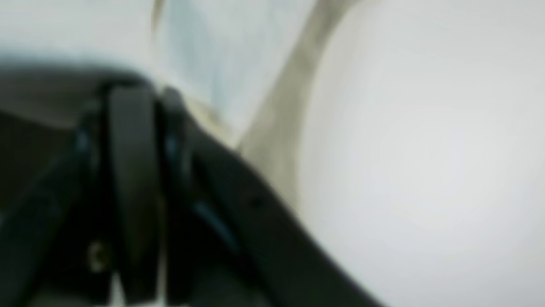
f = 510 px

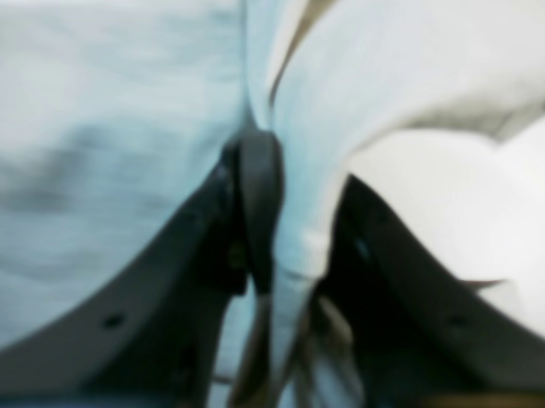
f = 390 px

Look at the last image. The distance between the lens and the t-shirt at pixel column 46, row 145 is 18.8 cm.
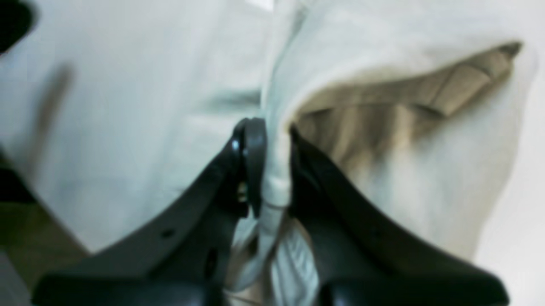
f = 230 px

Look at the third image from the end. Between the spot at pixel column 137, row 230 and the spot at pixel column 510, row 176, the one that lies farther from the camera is the spot at pixel column 510, row 176.
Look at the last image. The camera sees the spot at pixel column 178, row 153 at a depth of 18.1 cm.
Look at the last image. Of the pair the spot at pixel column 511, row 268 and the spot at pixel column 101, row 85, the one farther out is the spot at pixel column 101, row 85.
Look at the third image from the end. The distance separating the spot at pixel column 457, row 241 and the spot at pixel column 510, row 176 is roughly 3.2 cm.
